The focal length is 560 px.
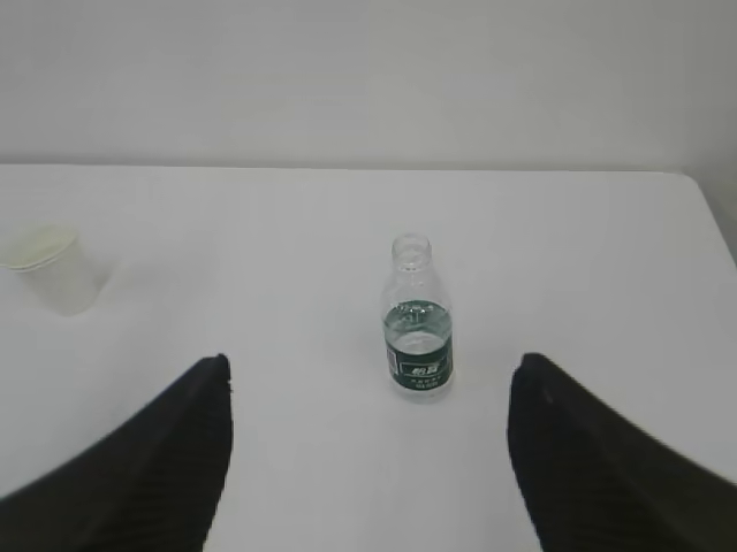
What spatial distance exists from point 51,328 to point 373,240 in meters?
0.37

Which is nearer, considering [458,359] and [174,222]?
[458,359]

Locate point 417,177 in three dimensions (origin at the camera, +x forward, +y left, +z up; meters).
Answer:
(0.777, -0.064, 0.107)

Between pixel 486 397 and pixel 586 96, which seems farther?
pixel 586 96

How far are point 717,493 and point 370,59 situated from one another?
2.191ft

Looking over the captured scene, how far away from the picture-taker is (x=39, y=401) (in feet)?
1.81

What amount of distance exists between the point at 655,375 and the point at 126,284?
570 mm

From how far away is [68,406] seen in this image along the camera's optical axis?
1.789 ft

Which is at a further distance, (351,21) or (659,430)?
(351,21)

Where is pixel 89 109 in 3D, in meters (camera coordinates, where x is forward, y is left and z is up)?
(0.797, 0.394, 0.204)

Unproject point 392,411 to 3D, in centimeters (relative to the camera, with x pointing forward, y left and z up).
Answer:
(51.5, -1.9, -14.2)

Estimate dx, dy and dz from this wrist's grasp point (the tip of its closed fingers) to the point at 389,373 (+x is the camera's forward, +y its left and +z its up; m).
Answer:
(0.397, -0.018, -0.083)

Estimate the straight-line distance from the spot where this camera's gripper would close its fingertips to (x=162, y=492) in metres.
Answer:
0.05

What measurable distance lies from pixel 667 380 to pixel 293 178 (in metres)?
0.52

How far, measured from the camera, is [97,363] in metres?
0.58

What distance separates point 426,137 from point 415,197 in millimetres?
82

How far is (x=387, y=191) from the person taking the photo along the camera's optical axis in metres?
0.76

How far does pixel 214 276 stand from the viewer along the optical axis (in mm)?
664

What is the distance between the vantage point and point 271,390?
0.54 metres

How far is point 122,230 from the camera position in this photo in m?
0.74

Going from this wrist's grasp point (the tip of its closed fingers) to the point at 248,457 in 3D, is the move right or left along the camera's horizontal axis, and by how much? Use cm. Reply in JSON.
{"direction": "left", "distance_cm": 10.5}

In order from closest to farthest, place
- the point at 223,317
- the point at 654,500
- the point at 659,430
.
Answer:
1. the point at 654,500
2. the point at 659,430
3. the point at 223,317

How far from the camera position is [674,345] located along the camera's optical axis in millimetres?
540

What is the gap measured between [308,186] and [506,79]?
0.29m

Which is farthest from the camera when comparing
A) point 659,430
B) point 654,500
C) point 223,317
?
point 223,317

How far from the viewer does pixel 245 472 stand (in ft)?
1.58

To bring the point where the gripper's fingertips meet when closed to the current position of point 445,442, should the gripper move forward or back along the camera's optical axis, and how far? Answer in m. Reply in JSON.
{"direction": "forward", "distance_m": 0.367}
